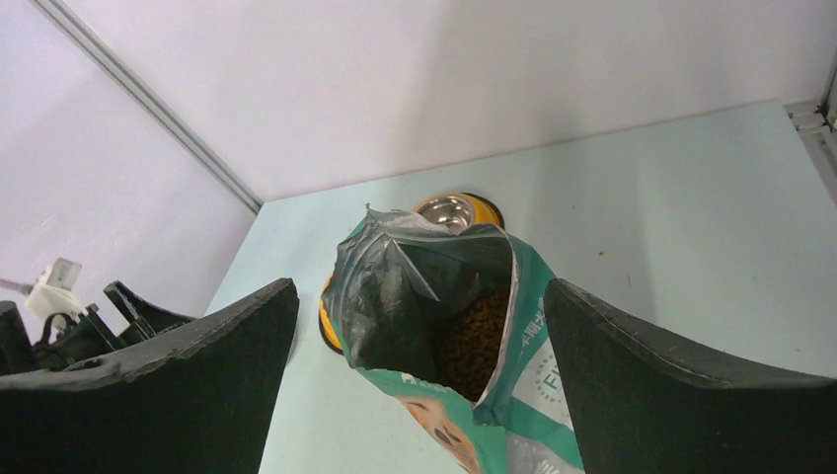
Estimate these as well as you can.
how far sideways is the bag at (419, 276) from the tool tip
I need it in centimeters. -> Left: 0.1 cm
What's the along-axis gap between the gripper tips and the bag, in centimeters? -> 9.5 cm
